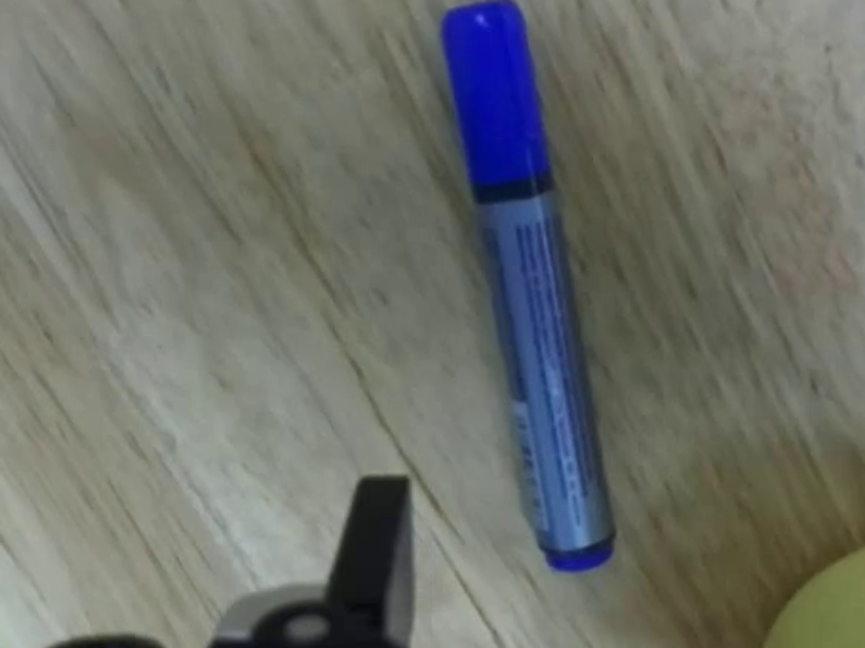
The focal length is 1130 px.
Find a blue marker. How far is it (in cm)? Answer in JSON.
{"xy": [486, 46], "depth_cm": 22.6}
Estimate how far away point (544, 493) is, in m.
0.257
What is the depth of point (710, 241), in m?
0.253
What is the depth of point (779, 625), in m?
0.272
